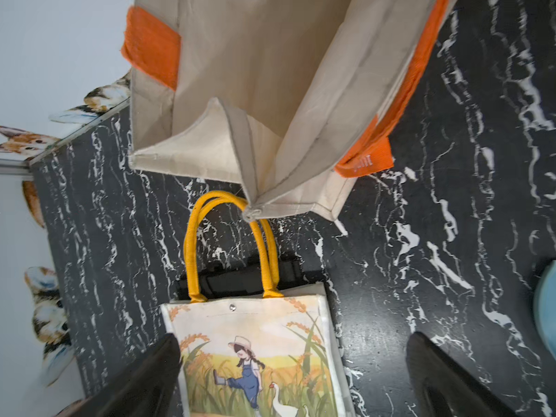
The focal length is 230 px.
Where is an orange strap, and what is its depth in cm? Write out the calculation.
Pixel: (152, 47)
Endpoints: (139, 69), (166, 25)
Span in pixels = sqrt((166 - 139)**2 + (69 - 25)**2) = 52 px
Real span ~ 3.9 cm
Depth = focal length * real span / span in pixels = 230 * 3.9 / 52 = 17.2 cm
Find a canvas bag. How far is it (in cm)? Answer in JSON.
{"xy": [281, 327], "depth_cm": 37.0}
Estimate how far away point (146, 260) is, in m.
0.496
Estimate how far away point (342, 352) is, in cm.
36.7
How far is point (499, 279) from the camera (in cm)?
29.3
